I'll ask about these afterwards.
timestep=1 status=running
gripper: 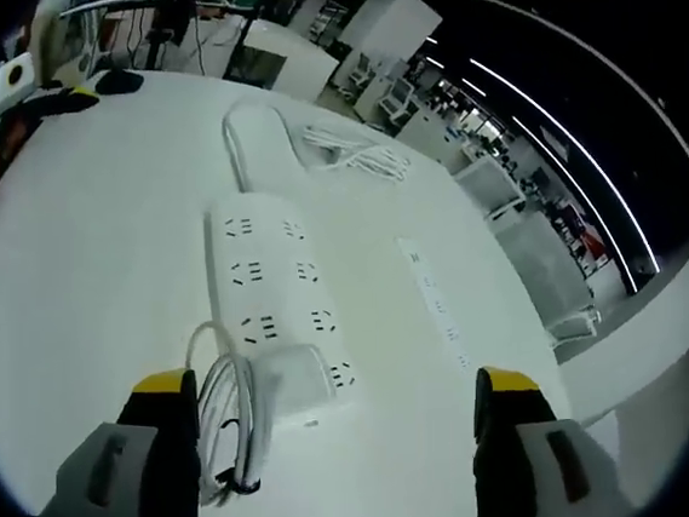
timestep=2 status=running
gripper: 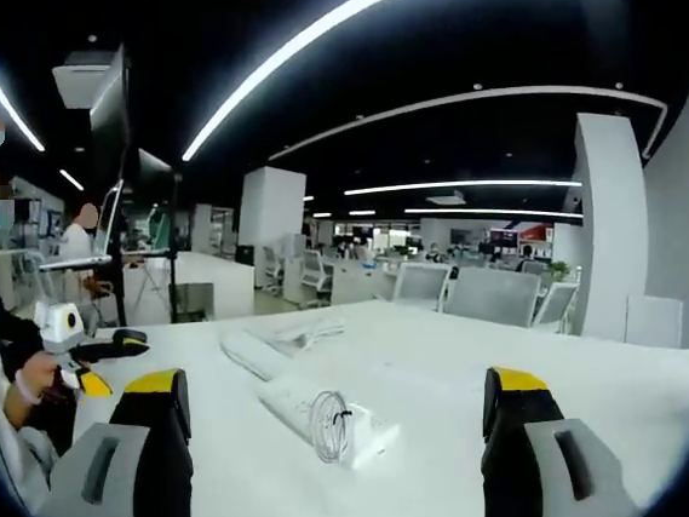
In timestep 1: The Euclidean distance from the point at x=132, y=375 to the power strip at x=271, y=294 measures 12.6 centimetres.
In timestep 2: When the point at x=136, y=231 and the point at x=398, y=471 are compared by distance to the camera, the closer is the point at x=398, y=471.
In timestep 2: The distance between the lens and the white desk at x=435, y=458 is 23.9 centimetres.
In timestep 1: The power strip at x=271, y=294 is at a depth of 18.7 centimetres.
